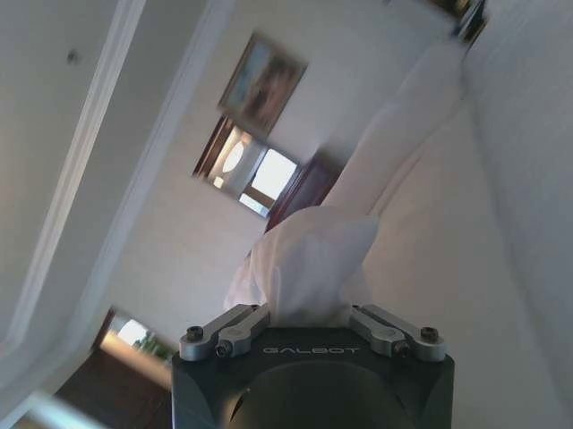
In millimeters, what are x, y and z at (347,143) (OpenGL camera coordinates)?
(638, 720, -3430)

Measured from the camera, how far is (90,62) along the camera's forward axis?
2465 mm

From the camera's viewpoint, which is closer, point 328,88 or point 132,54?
point 132,54

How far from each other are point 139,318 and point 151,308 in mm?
261

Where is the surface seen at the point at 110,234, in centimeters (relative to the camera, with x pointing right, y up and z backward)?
(-203.8, -21.1, -413.9)

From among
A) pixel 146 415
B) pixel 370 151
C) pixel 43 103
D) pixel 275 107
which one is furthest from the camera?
pixel 146 415

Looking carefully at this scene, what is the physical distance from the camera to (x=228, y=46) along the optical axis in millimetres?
3340

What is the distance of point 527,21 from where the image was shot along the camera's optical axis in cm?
97.5

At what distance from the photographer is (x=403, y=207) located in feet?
1.938

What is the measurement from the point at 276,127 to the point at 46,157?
198.3 centimetres

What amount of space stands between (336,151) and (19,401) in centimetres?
437.5

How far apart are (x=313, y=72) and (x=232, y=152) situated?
1.119m

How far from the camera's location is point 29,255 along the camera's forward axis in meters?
3.121

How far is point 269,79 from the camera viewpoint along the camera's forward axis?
3.370 metres

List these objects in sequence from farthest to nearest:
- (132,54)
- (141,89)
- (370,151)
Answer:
(141,89), (132,54), (370,151)

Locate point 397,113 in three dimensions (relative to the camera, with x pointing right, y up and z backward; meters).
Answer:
(0.277, 0.248, -0.840)

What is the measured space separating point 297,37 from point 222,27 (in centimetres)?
72.5

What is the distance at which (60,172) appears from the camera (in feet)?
9.381

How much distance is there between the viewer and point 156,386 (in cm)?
481.2

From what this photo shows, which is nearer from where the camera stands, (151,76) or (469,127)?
(469,127)

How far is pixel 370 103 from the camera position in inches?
129.39

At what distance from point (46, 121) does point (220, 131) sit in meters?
1.554
